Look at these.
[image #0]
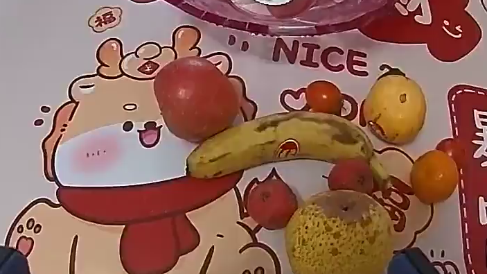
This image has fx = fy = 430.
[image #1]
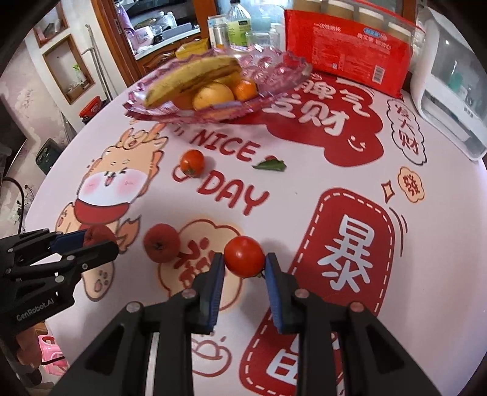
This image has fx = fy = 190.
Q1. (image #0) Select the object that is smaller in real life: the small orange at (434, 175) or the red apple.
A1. The small orange

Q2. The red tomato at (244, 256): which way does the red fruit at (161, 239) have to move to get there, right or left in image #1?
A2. Right

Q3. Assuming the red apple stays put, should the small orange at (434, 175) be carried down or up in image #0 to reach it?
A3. Up

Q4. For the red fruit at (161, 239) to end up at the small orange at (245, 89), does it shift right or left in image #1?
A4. Right

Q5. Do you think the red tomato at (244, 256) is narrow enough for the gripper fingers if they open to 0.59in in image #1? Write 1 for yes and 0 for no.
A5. 0

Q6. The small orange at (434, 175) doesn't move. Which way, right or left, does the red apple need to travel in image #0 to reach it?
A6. Right

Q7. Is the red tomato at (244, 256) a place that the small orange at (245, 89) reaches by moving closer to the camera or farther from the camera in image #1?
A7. Closer

